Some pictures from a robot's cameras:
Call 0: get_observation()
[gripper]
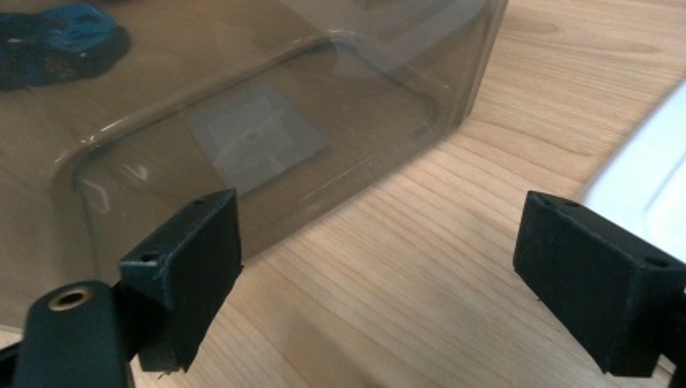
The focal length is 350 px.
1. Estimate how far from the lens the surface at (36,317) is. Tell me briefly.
Maybe 5.4 centimetres.
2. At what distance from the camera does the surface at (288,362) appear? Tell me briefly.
11.2 centimetres from the camera.
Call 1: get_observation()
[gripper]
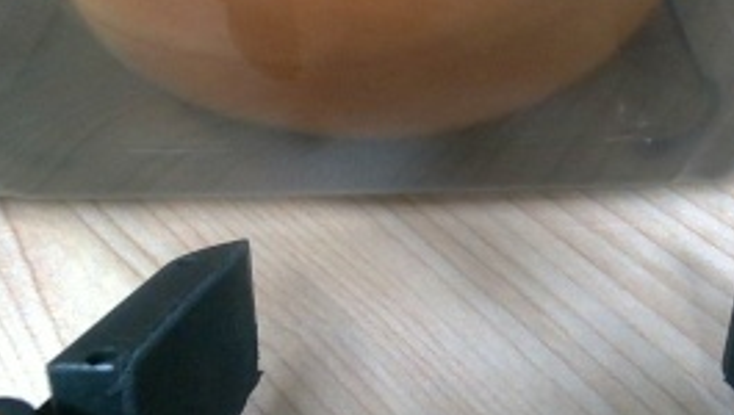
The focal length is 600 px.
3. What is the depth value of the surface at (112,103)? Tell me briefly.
Close to 9.2 centimetres.
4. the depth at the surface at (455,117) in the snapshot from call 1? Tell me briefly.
Approximately 10.4 centimetres.
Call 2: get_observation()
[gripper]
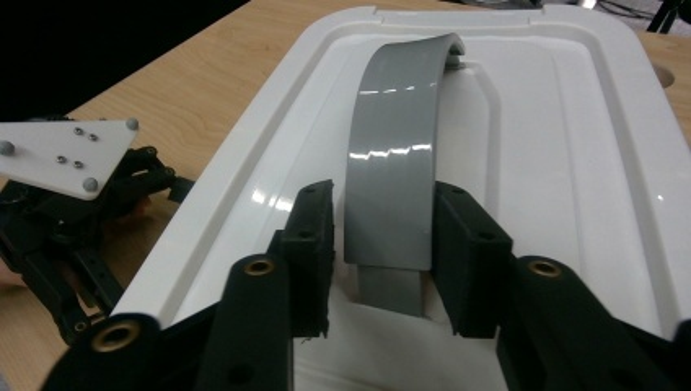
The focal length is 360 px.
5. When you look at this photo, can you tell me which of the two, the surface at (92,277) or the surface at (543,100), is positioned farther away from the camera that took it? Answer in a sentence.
The surface at (92,277) is further away.
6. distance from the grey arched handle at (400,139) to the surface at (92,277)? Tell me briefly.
Roughly 19.8 centimetres in a straight line.
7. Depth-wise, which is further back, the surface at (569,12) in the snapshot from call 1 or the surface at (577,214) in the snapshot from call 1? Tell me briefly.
Probably the surface at (577,214) in the snapshot from call 1.
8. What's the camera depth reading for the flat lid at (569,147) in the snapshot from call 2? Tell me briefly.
Somewhere near 15.0 centimetres.
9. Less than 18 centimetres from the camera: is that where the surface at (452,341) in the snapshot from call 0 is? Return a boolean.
True
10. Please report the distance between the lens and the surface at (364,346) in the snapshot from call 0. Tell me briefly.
Approximately 11.2 centimetres.
